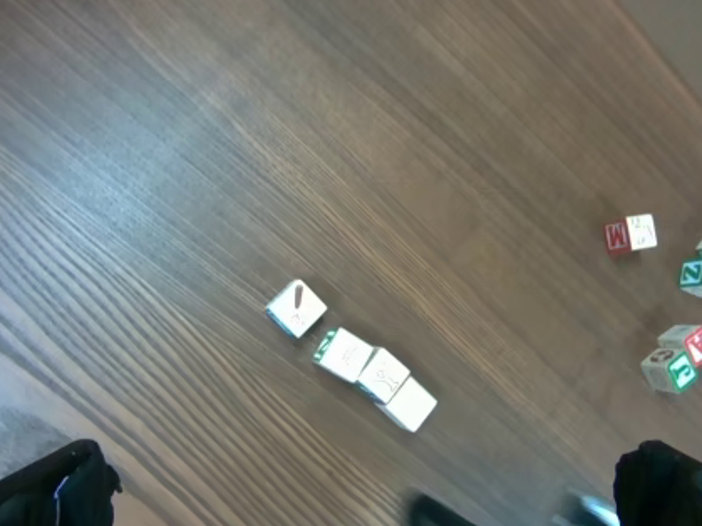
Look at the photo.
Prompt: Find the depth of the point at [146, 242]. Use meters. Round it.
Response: 0.39

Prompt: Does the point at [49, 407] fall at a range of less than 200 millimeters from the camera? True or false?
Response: false

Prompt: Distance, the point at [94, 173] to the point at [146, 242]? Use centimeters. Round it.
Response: 6

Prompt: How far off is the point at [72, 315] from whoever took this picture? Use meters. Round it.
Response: 0.37

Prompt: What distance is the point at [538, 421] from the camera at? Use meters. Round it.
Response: 0.46

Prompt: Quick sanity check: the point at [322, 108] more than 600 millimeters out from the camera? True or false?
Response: false

